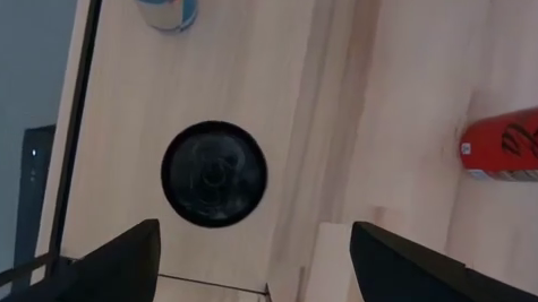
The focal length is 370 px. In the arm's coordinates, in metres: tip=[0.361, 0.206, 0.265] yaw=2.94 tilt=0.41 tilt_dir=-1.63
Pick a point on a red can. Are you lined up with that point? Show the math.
Red can: pixel (528, 145)
Spot straight below the gripper: (260, 211)
Error right in the image ≈ 0.213 m
Error up in the image ≈ 0.053 m
Image right, in the arm's axes = (cos(yaw), sin(yaw)) = (cos(2.94), sin(2.94)) = (-0.980, 0.200)
Image up, in the arm's axes = (-sin(yaw), cos(yaw)) = (-0.200, -0.980)
Move = error right × image right + error up × image up = 0.213 × (-0.980, 0.200) + 0.053 × (-0.200, -0.980) = (-0.219, -0.009) m
Goal = tip + move = (0.361, 0.206) + (-0.219, -0.009) = (0.142, 0.197) m
Length of the move = √((-0.219)² + (-0.009)²) = 0.219 m
Lined up (within 0.02 m)? 0.219 ≥ 0.02, so no
